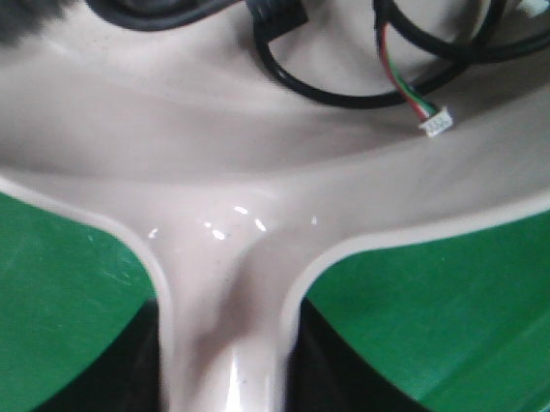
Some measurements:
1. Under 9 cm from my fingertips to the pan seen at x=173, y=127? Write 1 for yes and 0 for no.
1
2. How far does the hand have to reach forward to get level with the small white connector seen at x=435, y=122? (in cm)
1.5 cm
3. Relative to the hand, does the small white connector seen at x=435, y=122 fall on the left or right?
right
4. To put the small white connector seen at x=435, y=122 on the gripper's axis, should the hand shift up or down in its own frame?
up
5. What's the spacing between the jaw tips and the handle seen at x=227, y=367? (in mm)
27 mm
